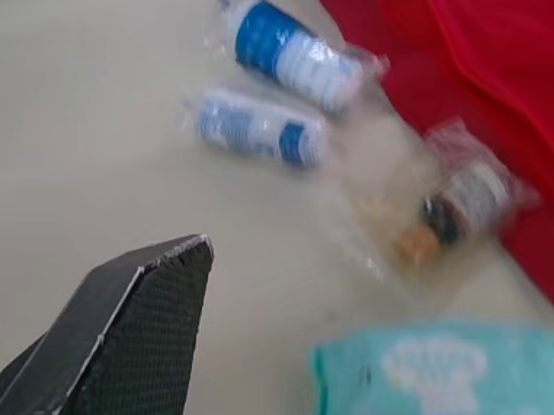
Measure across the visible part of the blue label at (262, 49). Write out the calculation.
Actual size ~ 3.5 cm
Edges: (250, 68), (285, 14)
Apparent size = sqrt((285 - 250)**2 + (68 - 14)**2) = 64 px
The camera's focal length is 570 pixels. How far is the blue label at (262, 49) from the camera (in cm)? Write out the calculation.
Depth = focal length * actual size / apparent size = 570 * 3.5 / 64 = 31.2 cm
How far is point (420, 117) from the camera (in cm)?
30.6
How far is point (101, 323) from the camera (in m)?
0.066
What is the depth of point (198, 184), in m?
0.278
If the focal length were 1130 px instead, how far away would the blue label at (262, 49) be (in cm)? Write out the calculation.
Depth = focal length * actual size / apparent size = 1130 * 3.5 / 64 = 61.8 cm
